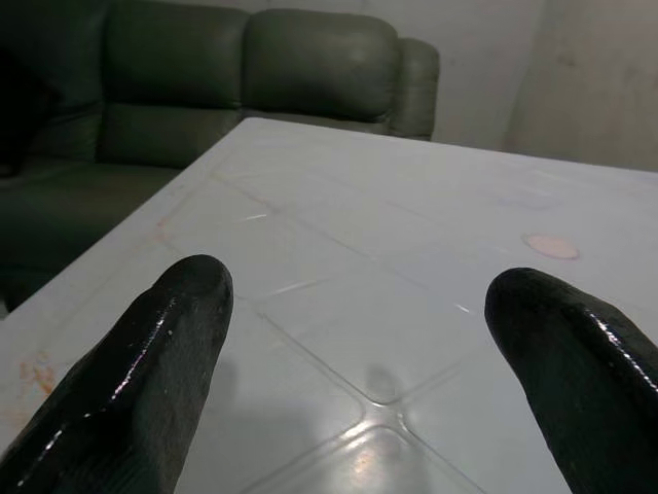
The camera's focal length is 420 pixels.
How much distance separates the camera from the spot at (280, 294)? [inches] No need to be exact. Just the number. 11
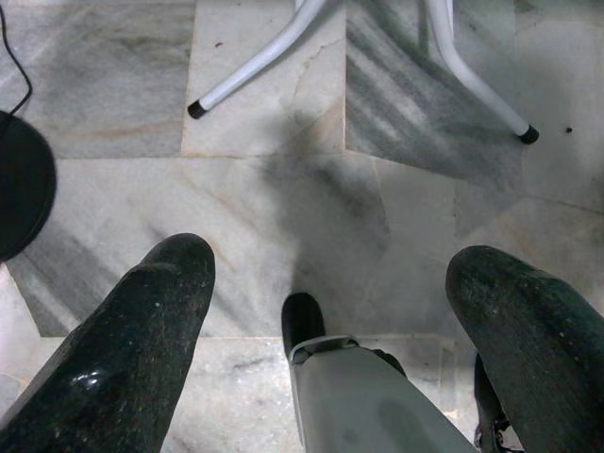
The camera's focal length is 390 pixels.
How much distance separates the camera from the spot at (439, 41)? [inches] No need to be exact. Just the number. 21
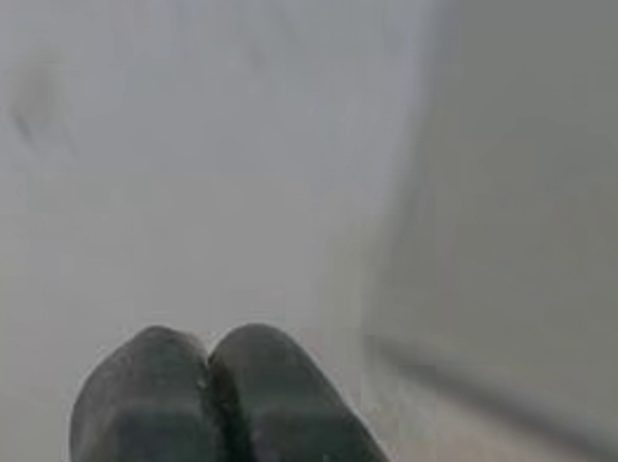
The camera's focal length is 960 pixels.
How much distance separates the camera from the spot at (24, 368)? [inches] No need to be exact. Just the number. 14
